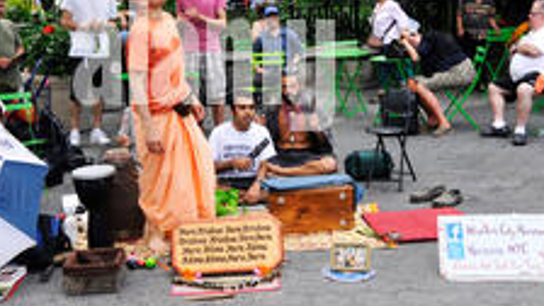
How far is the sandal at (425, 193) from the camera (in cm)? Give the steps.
Endpoints: (408, 201), (446, 189)
True size ≈ 33.3 cm
Size in the image = √((446 − 408)² + (201 − 189)²) = 40 px
Focal length ≈ 750 px
Distance = focal length × true size / size in the image = 750 × 33.3 / 40 = 624.4 cm
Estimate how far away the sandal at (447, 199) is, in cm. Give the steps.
Endpoints: (431, 200), (464, 199)
True size ≈ 27.2 cm
Size in the image = √((464 − 431)² + (200 − 199)²) = 33 px
Distance = focal length × true size / size in the image = 750 × 27.2 / 33 = 618.2 cm
